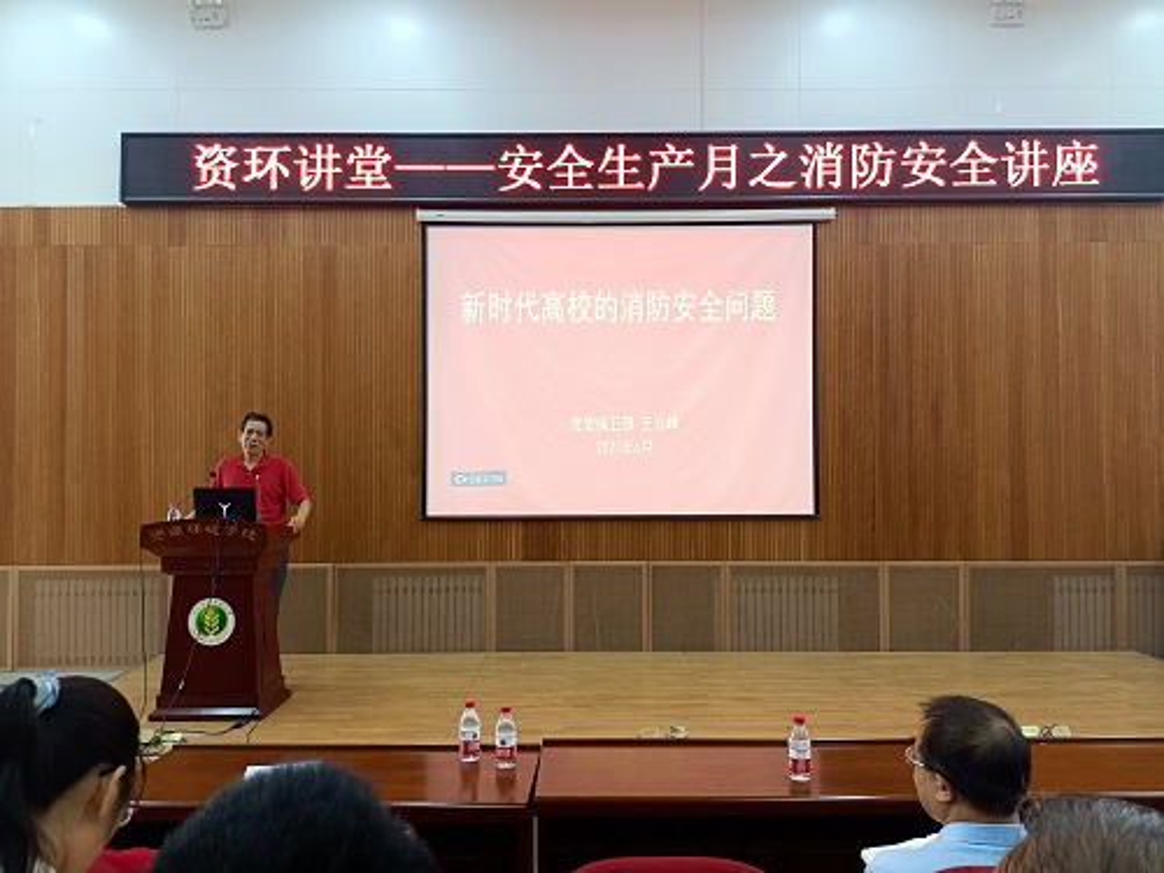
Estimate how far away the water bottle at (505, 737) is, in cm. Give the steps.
Edges: (506, 704), (505, 769)
Actual size ≈ 20.5 cm
Size in pixels = √((506 - 505)² + (769 - 704)²) = 65 px
Focal length ≈ 840 px
Distance = focal length × actual size / size in pixels = 840 × 20.5 / 65 = 264.9 cm
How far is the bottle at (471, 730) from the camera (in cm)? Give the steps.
Edges: (470, 698), (469, 762)
Actual size ≈ 20.6 cm
Size in pixels = √((470 - 469)² + (762 - 698)²) = 64 px
Distance = focal length × actual size / size in pixels = 840 × 20.6 / 64 = 270.4 cm
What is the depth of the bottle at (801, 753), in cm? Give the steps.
Edges: (799, 714), (799, 782)
Actual size ≈ 20.1 cm
Size in pixels = 782 - 714 = 68 px
Distance = focal length × actual size / size in pixels = 840 × 20.1 / 68 = 248.3 cm
